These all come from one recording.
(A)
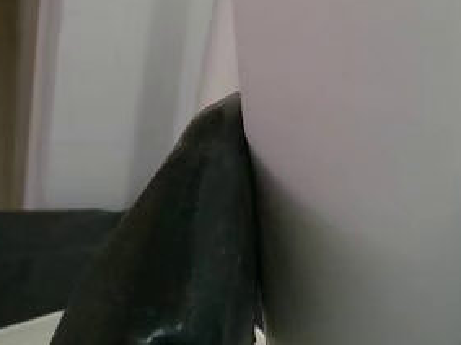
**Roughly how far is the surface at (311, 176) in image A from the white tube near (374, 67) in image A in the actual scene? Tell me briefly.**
I get 14 millimetres.

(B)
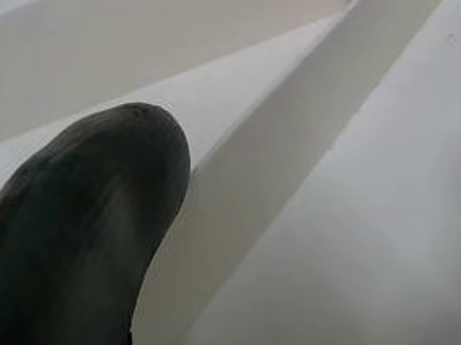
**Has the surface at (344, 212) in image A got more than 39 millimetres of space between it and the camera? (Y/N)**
Y

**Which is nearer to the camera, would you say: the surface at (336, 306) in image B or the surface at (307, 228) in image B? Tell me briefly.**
I'd say the surface at (336, 306) in image B.

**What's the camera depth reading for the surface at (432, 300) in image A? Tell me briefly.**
That's 71 millimetres.

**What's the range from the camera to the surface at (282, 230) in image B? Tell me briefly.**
Close to 144 millimetres.

